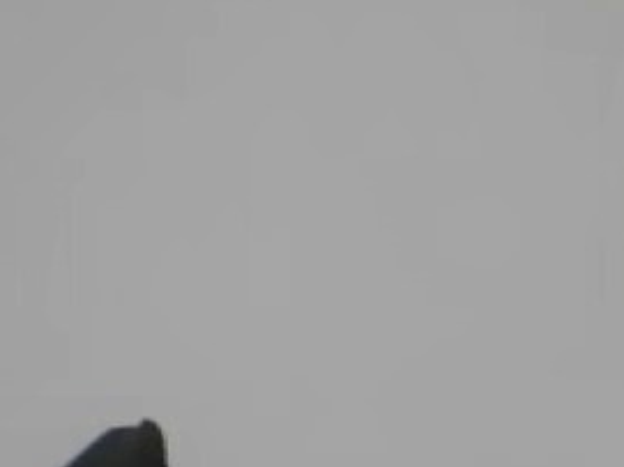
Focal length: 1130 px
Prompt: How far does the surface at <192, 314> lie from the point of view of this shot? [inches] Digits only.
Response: 19.8

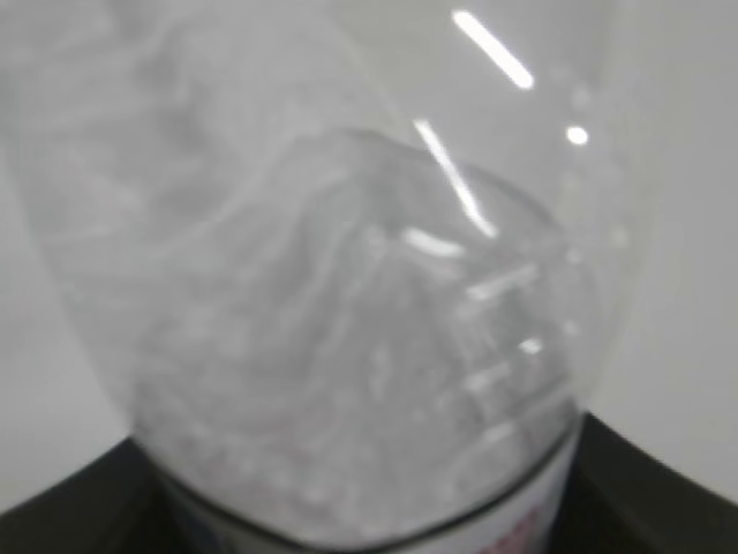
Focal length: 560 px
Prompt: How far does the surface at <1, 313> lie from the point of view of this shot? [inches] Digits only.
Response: 9.6

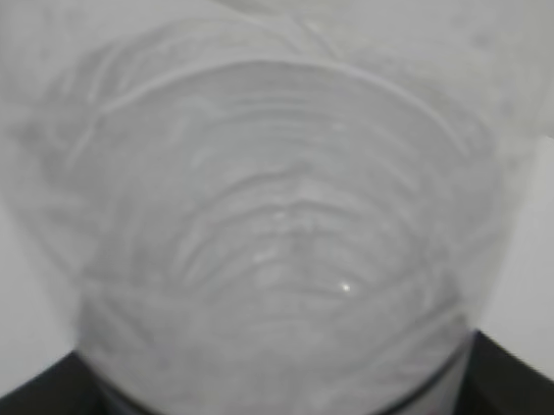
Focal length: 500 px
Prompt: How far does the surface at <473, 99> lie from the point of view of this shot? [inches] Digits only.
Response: 14.2

